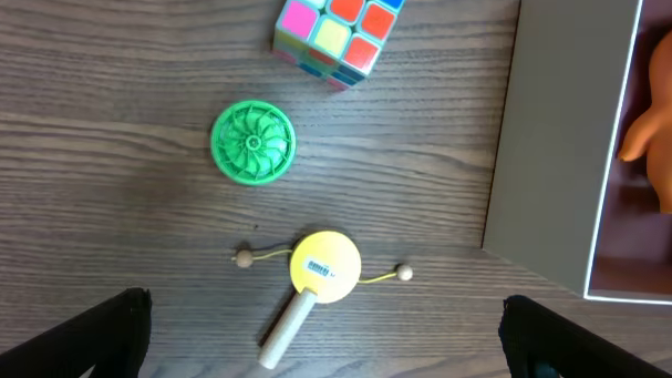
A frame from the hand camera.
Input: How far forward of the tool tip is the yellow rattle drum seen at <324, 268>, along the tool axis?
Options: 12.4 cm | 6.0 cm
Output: 12.4 cm
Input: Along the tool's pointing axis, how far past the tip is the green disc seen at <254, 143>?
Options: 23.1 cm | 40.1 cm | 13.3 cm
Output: 13.3 cm
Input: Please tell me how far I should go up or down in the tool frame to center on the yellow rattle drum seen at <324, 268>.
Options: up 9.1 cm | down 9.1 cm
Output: down 9.1 cm
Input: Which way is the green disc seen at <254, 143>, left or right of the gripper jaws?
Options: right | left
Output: left
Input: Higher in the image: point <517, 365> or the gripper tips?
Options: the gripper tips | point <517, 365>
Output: the gripper tips
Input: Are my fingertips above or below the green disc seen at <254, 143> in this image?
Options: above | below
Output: below
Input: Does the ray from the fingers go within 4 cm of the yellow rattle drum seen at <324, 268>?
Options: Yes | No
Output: No
